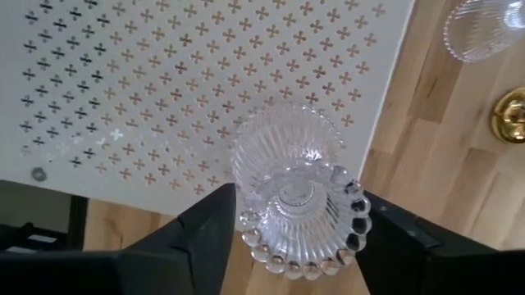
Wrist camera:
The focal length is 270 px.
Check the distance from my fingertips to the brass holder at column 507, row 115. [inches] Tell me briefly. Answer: Something like 13.5 inches.
